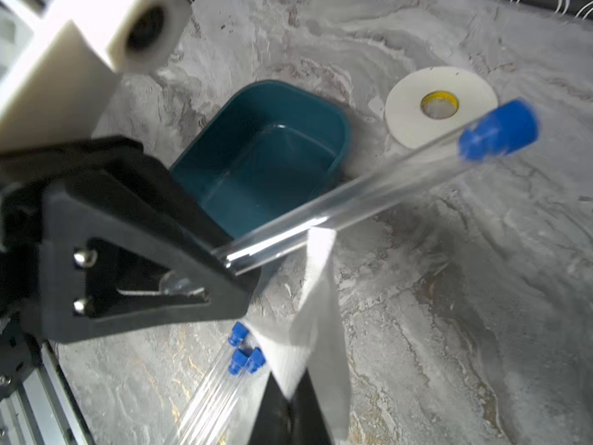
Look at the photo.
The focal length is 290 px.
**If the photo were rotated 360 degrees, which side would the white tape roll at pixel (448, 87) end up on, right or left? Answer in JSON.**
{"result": "right"}

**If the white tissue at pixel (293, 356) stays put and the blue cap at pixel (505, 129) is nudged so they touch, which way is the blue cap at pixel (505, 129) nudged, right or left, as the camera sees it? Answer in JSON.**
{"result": "left"}

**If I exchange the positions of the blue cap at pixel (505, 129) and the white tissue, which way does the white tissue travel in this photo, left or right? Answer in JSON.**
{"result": "right"}

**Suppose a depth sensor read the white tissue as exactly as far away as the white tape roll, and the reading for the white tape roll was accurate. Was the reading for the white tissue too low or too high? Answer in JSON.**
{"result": "too high"}

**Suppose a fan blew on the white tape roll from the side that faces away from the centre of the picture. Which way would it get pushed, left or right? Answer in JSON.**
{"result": "left"}

